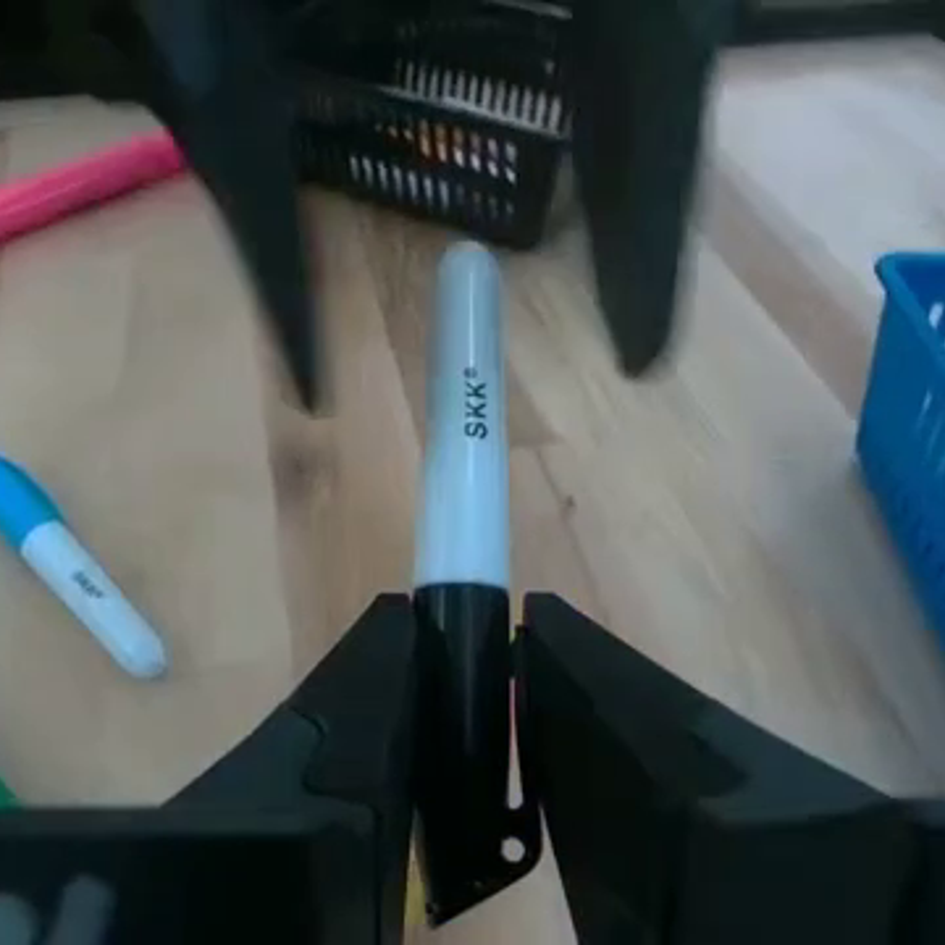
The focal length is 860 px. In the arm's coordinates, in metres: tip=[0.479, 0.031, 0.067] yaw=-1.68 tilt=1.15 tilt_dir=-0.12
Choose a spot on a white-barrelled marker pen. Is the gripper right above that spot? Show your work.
White-barrelled marker pen: pixel (463, 447)
Spot straight below the gripper: (469, 624)
Error right in the picture ~ -0.001 m
Error up in the picture ~ 0.015 m
Picture right, in the arm's axes = (cos(yaw), sin(yaw)) = (cos(-1.68), sin(-1.68)) = (-0.109, -0.994)
Picture up, in the arm's axes = (-sin(yaw), cos(yaw)) = (0.994, -0.109)
Move = error right * picture right + error up * picture up = -0.001 * (-0.109, -0.994) + 0.015 * (0.994, -0.109) = (0.015, -0.001) m
Goal = tip + move = (0.479, 0.031) + (0.015, -0.001) = (0.494, 0.030) m
Length of the move = sqrt(0.015**2 + (-0.001)**2) = 0.015 m
Lined up (within 0.02 m)? 0.015 < 0.02, so yes
